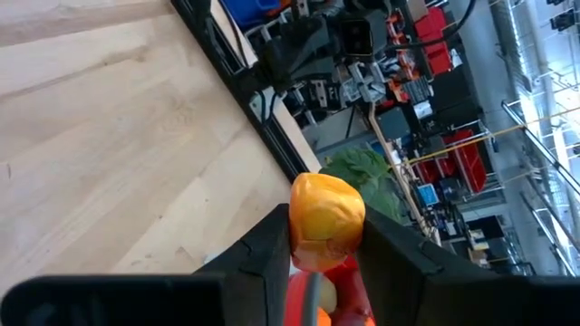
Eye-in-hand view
**Question:** Estimate the distance from the camera to the orange-yellow toy fruit @ (326, 215). Tell me briefly.
**Answer:** 9 centimetres from the camera.

**Question:** which is deeper pixel (533, 193) or pixel (366, 109)
Answer in a sentence.
**Answer:** It would be pixel (533, 193).

**Question:** Check if pixel (394, 250) is closer to camera than pixel (286, 125).
**Answer:** yep

**Question:** Pixel (401, 303) is how far from the camera? Answer in a sentence.
**Answer:** It's 7 centimetres away.

**Question:** How far from the camera would you say pixel (486, 121) is? Answer in a sentence.
**Answer:** Its depth is about 487 centimetres.

**Question:** please estimate depth for pixel (476, 230)
Answer in a sentence.
**Answer:** The depth is 529 centimetres.

